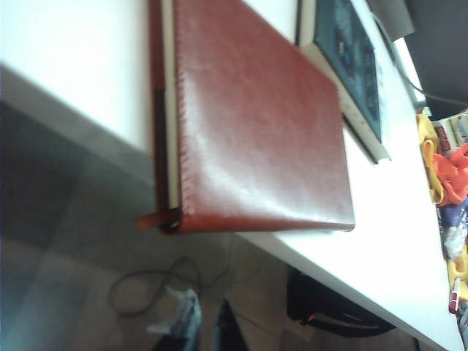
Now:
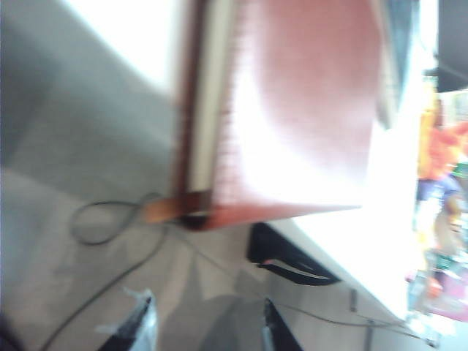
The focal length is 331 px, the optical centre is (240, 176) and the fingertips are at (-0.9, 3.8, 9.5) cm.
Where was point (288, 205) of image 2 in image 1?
[256, 216]
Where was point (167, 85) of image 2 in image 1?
[143, 145]
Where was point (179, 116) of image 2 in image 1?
[154, 162]
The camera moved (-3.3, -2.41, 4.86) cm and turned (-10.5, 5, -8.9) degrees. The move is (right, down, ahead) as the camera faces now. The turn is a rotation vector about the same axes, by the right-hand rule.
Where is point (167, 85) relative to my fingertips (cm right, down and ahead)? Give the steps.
In image 1: (143, 145)
Lens distortion: small
Corrected for the turn = (143, 145) rotated by (10.5, -5, 8.9) degrees = (118, 62)
Parallax in x = 118 - 167 = -49 px
Pixels from centre = 118 - 240 = -122 px
Depth = (focal length * move right - pixels from centre * move ahead) / parallax = (331 * (-3.3) - (-122) * 4.86) / (-49) = (-1092.3 - (-592.92)) / (-49) = -499.38 / (-49) = 10.2 cm
Right of the camera = (x - centre x) * depth / focal length = (167 - 240) * 10.2 / 331 = -2.2 cm
Down from the camera = (y - centre y) * depth / focal length = (85 - 176) * 10.2 / 331 = -2.8 cm
From the fingertips = (right, down, depth) - fingertips = (-2.2, -2.8, 10.2) - (-0.9, 3.8, 9.5) = (-1.3, -6.6, 0.7) cm
Between the fingers? no
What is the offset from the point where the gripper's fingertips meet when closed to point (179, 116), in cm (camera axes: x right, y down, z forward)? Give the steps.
In image 1: (154, 162)
Lens distortion: small
Corrected for the turn = (154, 162) rotated by (10.5, -5, 8.9) degrees = (128, 83)
Parallax in x = 128 - 179 = -51 px
Pixels from centre = 128 - 240 = -112 px
Depth = (focal length * move right - pixels from centre * move ahead) / parallax = (331 * (-3.3) - (-112) * 4.86) / (-51) = (-1092.3 - (-544.32)) / (-51) = -547.98 / (-51) = 10.7 cm
Right of the camera = (x - centre x) * depth / focal length = (179 - 240) * 10.7 / 331 = -2.0 cm
Down from the camera = (y - centre y) * depth / focal length = (116 - 176) * 10.7 / 331 = -1.9 cm
From the fingertips = (right, down, depth) - fingertips = (-2.0, -1.9, 10.7) - (-0.9, 3.8, 9.5) = (-1.1, -5.7, 1.2) cm
Between the fingers? no
